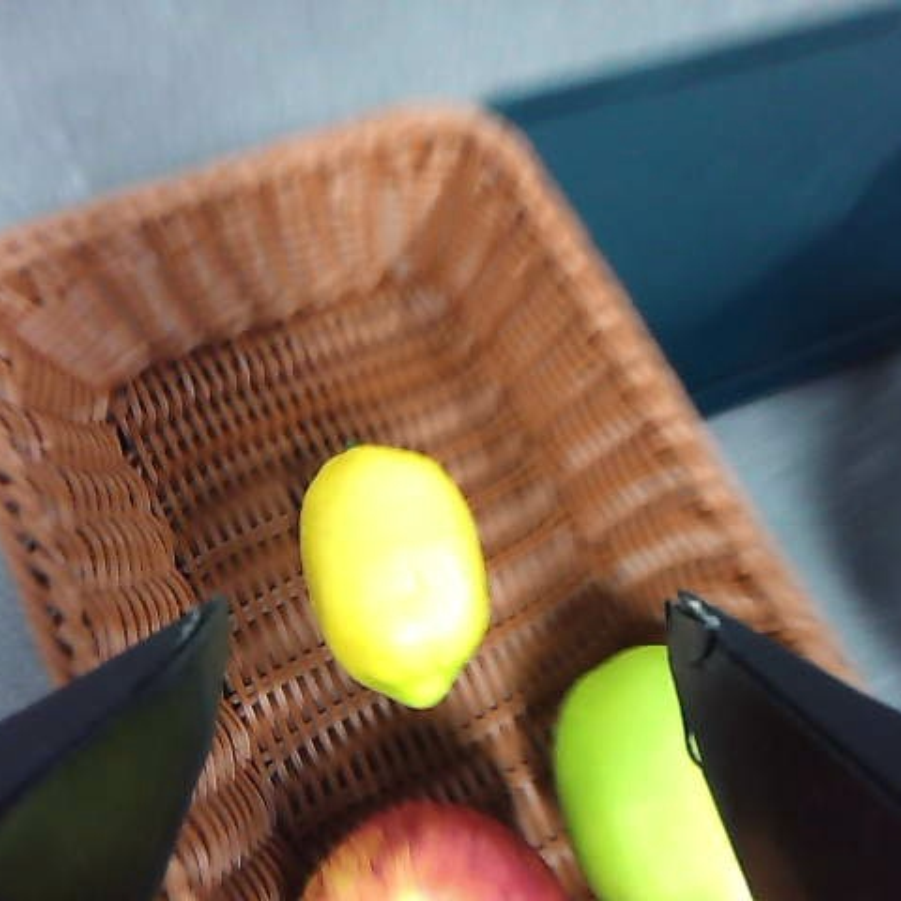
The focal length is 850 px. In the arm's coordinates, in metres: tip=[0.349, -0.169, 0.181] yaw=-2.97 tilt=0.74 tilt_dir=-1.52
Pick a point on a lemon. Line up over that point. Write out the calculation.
Lemon: pixel (395, 573)
Where the gripper would land: (407, 697)
Offset right in the picture ≈ -0.006 m
Offset up in the picture ≈ 0.032 m
Picture right, in the arm's axes = (cos(yaw), sin(yaw)) = (cos(-2.97), sin(-2.97)) = (-0.985, -0.171)
Picture up, in the arm's axes = (-sin(yaw), cos(yaw)) = (0.171, -0.985)
Move = offset right × picture right + offset up × picture up = -0.006 × (-0.985, -0.171) + 0.032 × (0.171, -0.985) = (0.011, -0.030) m
Goal = tip + move = (0.349, -0.169) + (0.011, -0.030) = (0.360, -0.199) m
Length of the move = √(0.011² + (-0.030)²) = 0.032 m
Lined up before moving (within 0.02 m)? 0.032 ≥ 0.02, so no
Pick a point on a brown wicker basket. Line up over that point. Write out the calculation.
Brown wicker basket: pixel (271, 282)
Where the gripper would land: (407, 697)
Offset right in the picture ≈ -0.051 m
Offset up in the picture ≈ 0.146 m
Picture right, in the arm's axes = (cos(yaw), sin(yaw)) = (cos(-2.97), sin(-2.97)) = (-0.985, -0.171)
Picture up, in the arm's axes = (-sin(yaw), cos(yaw)) = (0.171, -0.985)
Move = offset right × picture right + offset up × picture up = -0.051 × (-0.985, -0.171) + 0.146 × (0.171, -0.985) = (0.075, -0.135) m
Goal = tip + move = (0.349, -0.169) + (0.075, -0.135) = (0.424, -0.304) m
Length of the move = √(0.075² + (-0.135)²) = 0.154 m
Lined up before moving (within 0.02 m)? 0.154 ≥ 0.02, so no
